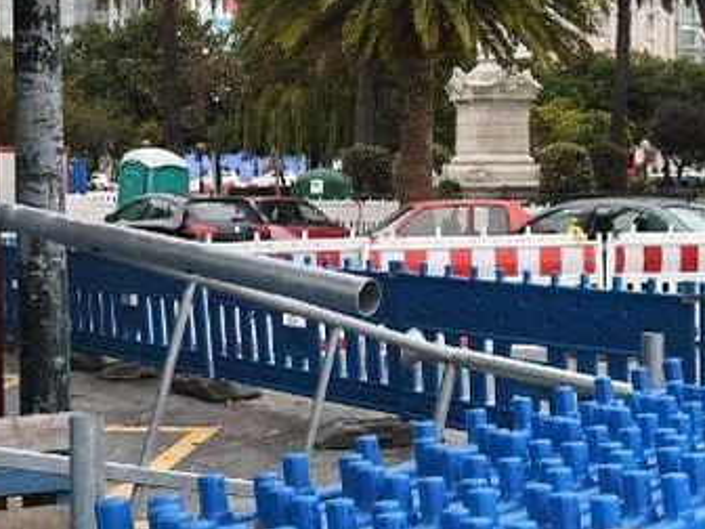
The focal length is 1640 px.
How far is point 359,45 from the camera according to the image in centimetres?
2760

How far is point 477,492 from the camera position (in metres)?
2.57

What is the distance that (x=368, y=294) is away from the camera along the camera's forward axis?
237cm

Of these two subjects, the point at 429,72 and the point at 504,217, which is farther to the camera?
the point at 429,72

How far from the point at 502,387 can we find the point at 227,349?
9.60ft

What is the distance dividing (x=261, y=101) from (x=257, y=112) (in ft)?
28.0

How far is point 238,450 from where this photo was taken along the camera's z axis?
998 cm

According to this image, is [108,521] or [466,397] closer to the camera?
[108,521]

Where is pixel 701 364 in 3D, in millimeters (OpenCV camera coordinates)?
(1713, 489, 8094)

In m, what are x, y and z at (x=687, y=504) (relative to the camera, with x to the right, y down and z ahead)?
(0.58, 0.41, 2.85)

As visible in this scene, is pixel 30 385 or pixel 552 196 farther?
pixel 552 196

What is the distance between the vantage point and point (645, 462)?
3.10 meters

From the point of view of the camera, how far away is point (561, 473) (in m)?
2.79

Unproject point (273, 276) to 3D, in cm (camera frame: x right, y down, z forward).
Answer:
(-12, 2, 244)

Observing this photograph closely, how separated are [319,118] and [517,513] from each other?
5408cm

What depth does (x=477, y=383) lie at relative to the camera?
9289 millimetres

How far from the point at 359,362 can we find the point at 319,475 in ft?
4.11

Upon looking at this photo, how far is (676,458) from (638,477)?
0.25m

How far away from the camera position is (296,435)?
1057 cm

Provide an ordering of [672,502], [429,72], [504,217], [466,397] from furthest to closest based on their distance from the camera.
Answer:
[429,72], [504,217], [466,397], [672,502]

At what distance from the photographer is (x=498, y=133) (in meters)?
42.2

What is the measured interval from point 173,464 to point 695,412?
247 inches

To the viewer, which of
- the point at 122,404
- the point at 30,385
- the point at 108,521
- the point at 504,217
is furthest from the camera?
the point at 504,217
